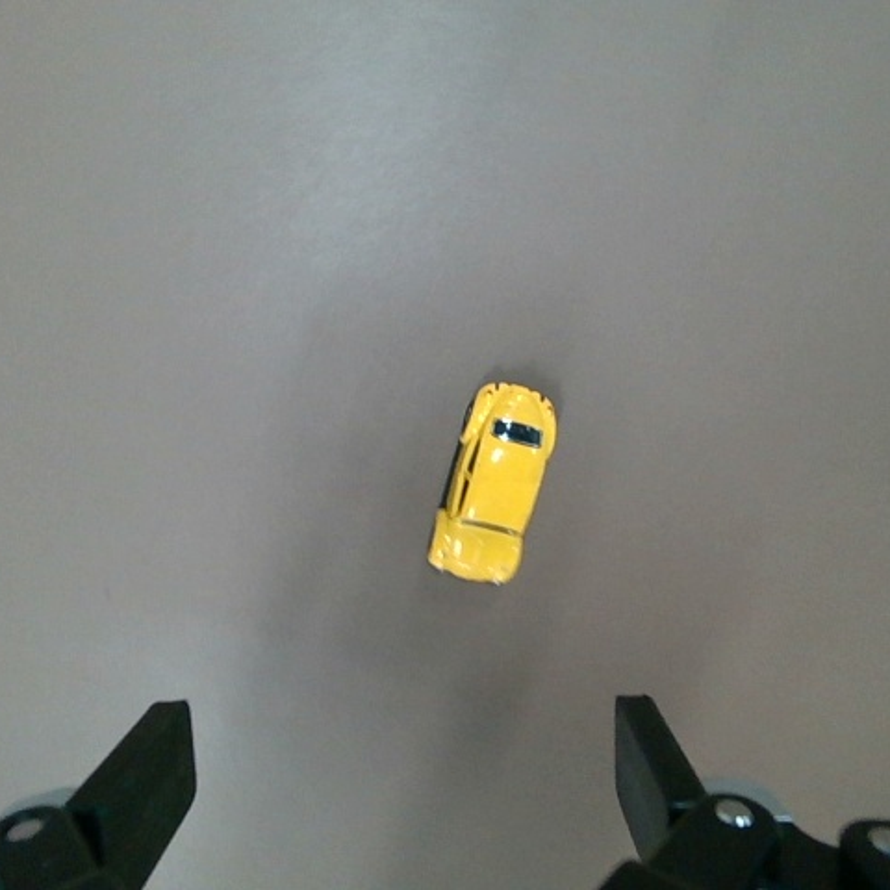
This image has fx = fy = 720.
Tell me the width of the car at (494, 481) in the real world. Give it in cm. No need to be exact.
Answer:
The car at (494, 481): about 5 centimetres.
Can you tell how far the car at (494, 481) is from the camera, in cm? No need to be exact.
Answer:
Estimated at 37 centimetres.
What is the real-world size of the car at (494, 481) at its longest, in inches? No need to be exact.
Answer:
I'd put the car at (494, 481) at 4 inches.
